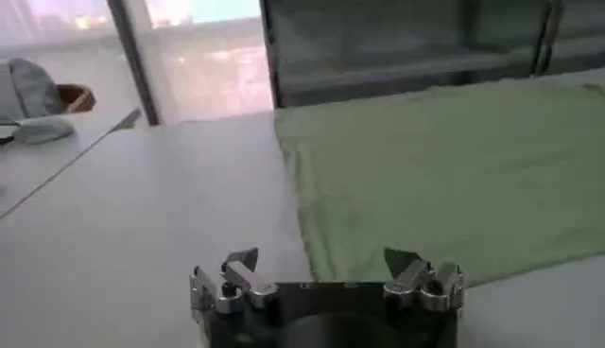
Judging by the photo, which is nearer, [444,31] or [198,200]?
[198,200]

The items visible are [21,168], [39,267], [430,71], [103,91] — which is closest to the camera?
[39,267]

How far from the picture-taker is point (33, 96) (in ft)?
4.051

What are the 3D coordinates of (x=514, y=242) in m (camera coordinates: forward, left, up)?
(0.254, -0.173, -0.053)

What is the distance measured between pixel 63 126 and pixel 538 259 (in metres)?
0.794

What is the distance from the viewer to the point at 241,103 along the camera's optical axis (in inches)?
67.15

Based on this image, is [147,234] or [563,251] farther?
[147,234]

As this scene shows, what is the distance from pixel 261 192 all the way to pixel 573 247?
0.290 metres

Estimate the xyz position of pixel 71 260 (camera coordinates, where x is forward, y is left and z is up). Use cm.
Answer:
(28.9, 21.7, -7.7)

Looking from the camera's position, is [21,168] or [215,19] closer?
[21,168]

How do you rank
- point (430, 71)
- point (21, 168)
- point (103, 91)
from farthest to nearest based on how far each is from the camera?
point (103, 91) → point (430, 71) → point (21, 168)

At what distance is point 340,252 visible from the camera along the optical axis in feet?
0.862

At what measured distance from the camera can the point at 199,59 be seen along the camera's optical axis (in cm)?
159.0

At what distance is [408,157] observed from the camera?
0.403 metres

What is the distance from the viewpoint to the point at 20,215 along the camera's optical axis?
0.371 m

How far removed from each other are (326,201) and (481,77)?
4.741ft

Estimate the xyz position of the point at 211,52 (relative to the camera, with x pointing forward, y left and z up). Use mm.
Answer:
(1574, 467, 635)

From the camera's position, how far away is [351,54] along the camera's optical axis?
4.799ft

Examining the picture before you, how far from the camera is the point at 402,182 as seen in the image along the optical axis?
0.352 meters

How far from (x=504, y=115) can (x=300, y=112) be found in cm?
35.1

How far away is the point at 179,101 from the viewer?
1.694m

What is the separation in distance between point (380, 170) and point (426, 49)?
126.9 centimetres

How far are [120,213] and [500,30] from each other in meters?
1.613
